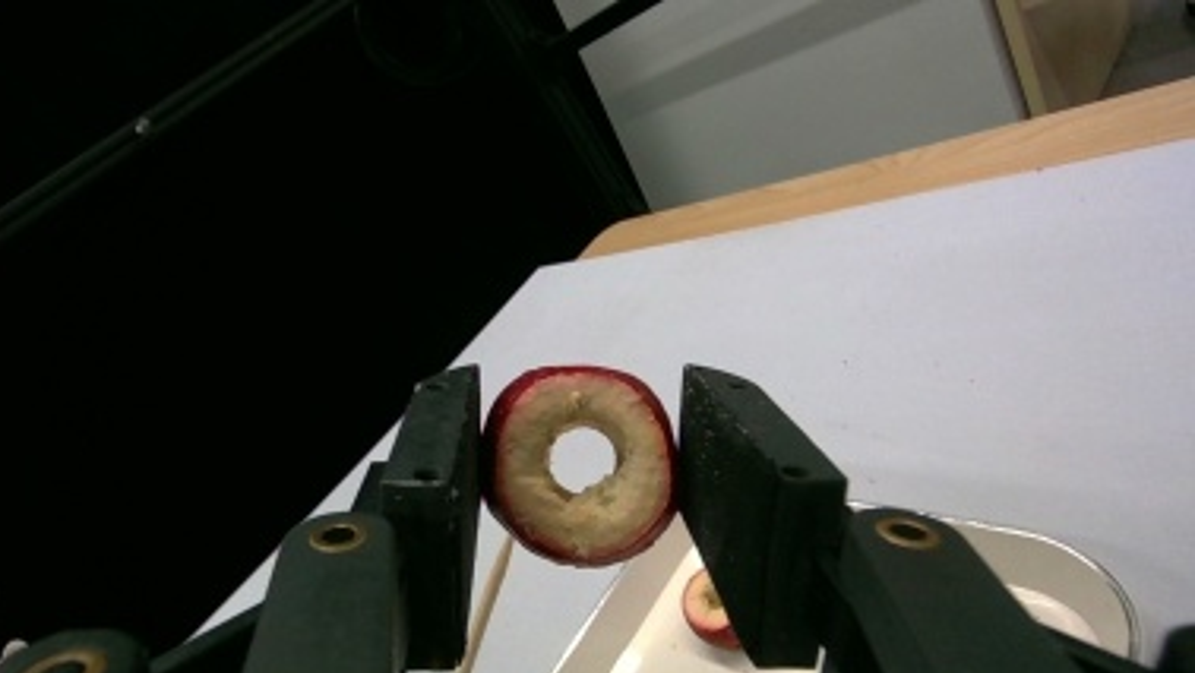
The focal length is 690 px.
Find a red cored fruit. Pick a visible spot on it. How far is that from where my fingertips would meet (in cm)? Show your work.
Where the fingertips would meet: pixel (578, 418), depth ≈ 11.2 cm
Red cored fruit: pixel (586, 529), depth ≈ 8.2 cm
Ahead = object depth − fingertip depth = 8.2 − 11.2 = -3.0 cm
Right of the fingertips ≈ -0.1 cm
Down from the fingertips ≈ 1.1 cm
Straight-line distance = √(ahead² + right² + down²) = √((-3.0)² + (-0.1)² + 1.1²) = 3.2 cm
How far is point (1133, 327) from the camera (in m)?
0.23
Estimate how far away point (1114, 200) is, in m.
0.28
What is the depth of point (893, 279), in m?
0.33
